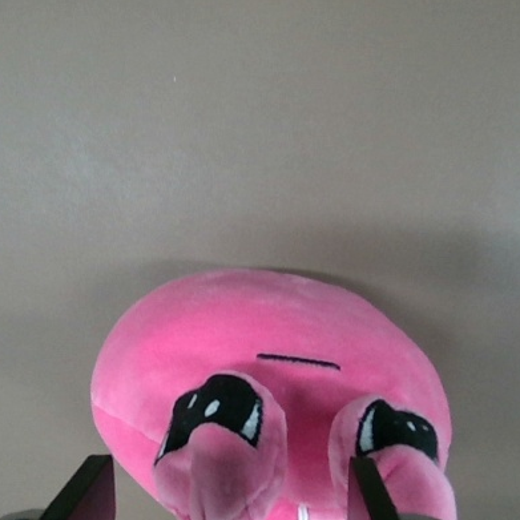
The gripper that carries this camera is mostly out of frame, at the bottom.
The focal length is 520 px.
the pink toy offset left or right of the gripper = Right 0.003 metres.
axial distance tip to the pink toy = 0.025 metres.
